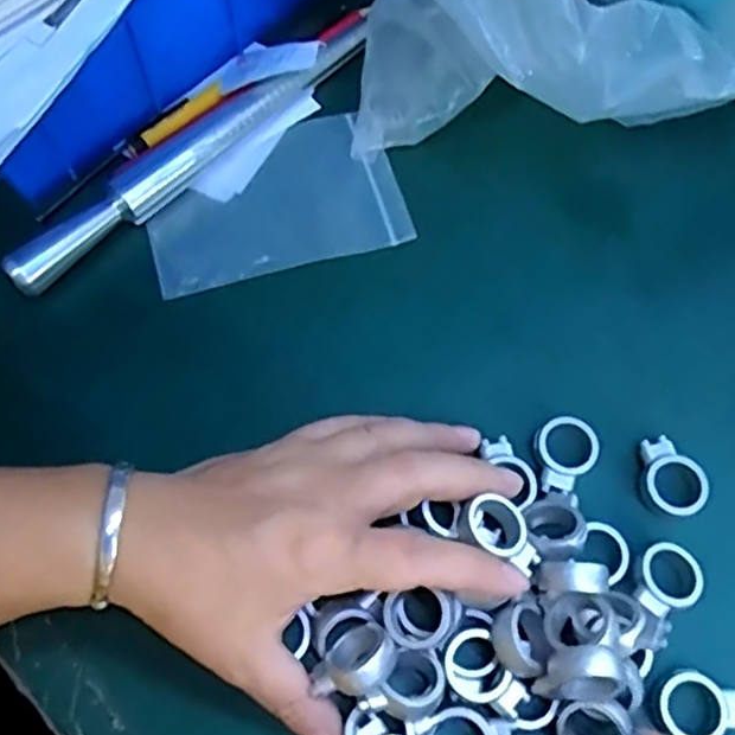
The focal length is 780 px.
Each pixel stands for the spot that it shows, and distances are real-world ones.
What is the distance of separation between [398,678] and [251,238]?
208mm

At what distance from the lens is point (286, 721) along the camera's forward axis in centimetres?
28.9

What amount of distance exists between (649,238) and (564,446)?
4.56 inches

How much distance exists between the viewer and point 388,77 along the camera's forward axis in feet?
1.300

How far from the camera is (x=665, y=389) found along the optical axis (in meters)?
0.363

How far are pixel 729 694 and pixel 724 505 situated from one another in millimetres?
78

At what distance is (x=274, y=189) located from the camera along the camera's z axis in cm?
38.7

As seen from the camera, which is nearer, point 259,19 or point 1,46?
point 1,46

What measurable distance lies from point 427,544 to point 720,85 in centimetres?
22.7

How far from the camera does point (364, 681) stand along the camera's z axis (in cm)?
28.3

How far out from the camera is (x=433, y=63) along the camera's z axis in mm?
380

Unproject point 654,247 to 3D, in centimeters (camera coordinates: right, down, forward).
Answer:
(13.7, -5.8, 38.1)

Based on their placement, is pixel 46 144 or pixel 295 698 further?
pixel 46 144

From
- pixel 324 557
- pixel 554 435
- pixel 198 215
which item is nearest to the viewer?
pixel 324 557

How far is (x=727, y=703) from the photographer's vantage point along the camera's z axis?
30.8 centimetres

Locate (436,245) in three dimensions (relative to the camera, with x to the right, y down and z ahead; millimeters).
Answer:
(33, -59, 380)

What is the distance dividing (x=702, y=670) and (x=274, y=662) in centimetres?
16.7

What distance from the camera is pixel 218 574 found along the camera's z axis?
0.275 meters

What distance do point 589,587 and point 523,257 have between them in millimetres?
157

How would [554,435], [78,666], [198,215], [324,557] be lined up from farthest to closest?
[198,215] > [554,435] > [78,666] > [324,557]

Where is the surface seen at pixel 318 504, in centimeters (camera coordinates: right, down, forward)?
(-1.8, 5.1, 29.1)

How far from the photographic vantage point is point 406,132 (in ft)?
1.289

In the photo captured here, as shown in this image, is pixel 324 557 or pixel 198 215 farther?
pixel 198 215
